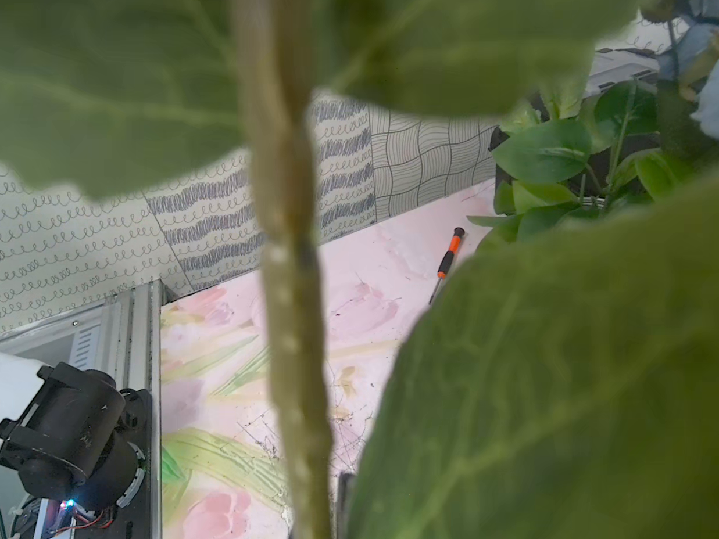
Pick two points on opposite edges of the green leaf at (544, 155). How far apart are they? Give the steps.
Physical span ≈ 3.9 cm
Edges: (535, 126), (552, 182)
Span in pixels = √((552 − 535)² + (182 − 126)²) = 59 px
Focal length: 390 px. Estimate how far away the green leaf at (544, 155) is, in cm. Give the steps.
Depth = focal length × physical span ÷ span in pixels = 390 × 3.9 ÷ 59 = 25.8 cm
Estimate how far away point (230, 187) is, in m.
0.597
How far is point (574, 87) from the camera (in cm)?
24.7
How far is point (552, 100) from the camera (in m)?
0.261
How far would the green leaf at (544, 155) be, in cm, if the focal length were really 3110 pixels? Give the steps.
Depth = focal length × physical span ÷ span in pixels = 3110 × 3.9 ÷ 59 = 205.6 cm
